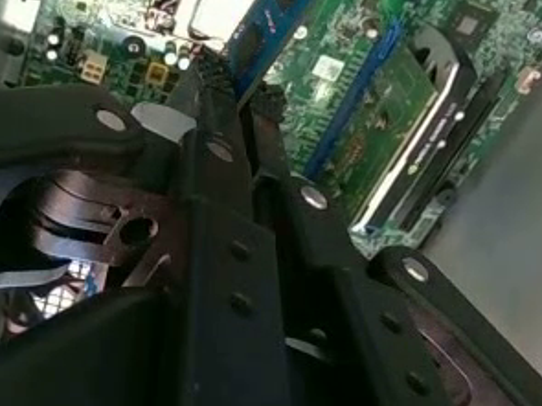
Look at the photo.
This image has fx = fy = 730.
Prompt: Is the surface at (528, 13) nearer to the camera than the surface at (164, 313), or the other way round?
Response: The surface at (164, 313).

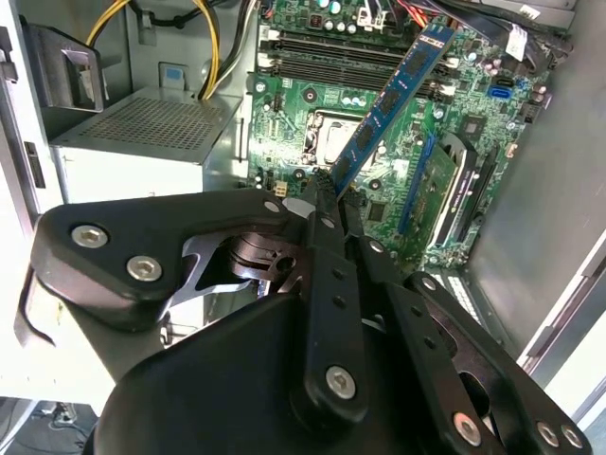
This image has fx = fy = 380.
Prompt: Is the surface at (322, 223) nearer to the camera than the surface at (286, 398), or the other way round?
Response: The surface at (286, 398).

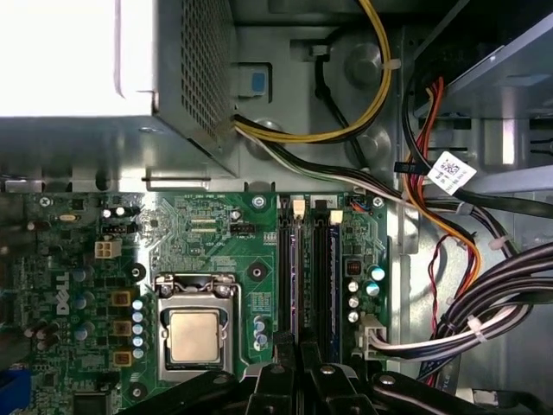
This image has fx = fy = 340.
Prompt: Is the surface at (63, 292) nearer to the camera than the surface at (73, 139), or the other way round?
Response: The surface at (73, 139).

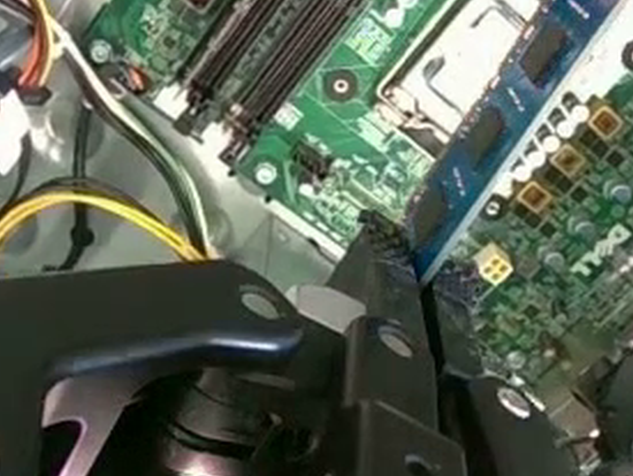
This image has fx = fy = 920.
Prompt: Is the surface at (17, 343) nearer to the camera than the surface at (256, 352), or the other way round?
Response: The surface at (17, 343).

